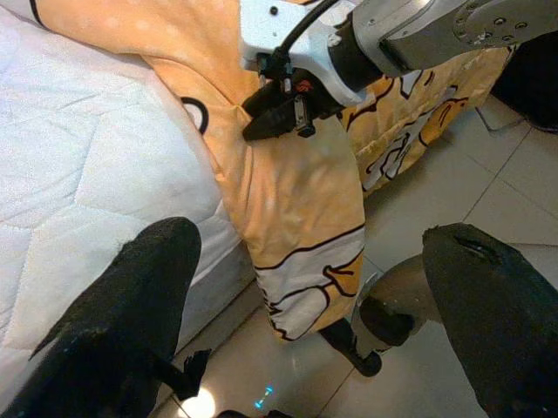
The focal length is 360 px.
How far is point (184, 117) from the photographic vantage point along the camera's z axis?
0.339m

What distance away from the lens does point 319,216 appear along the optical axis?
392 mm

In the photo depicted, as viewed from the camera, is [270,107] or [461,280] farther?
[270,107]

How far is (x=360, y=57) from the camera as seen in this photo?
9.39 inches

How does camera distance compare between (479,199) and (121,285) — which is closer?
(121,285)

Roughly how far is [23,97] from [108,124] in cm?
7.8

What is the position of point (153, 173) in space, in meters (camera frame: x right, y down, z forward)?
(-0.116, -0.031, 0.315)

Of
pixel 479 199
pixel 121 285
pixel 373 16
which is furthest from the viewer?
pixel 479 199

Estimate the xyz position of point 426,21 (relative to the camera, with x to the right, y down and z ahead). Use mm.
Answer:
(83, -108, 201)

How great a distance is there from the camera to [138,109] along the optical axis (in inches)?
12.92

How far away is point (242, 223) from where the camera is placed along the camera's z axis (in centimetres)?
35.7

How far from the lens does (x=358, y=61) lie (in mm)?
241

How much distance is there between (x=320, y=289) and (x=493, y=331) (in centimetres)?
39.7

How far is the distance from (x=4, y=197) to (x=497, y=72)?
0.941m

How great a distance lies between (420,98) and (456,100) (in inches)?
9.86

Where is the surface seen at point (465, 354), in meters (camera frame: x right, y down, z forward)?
(0.042, 0.034, 0.080)

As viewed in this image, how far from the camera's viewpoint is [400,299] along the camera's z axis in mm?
461

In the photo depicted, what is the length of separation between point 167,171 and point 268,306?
235 millimetres

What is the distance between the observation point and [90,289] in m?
0.067

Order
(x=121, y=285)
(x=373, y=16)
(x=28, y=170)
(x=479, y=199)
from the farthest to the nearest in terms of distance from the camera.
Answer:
(x=479, y=199) > (x=28, y=170) > (x=373, y=16) > (x=121, y=285)

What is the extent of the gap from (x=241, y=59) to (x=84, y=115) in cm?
17.3

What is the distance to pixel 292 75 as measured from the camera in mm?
245

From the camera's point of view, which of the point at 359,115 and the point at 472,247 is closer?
the point at 472,247
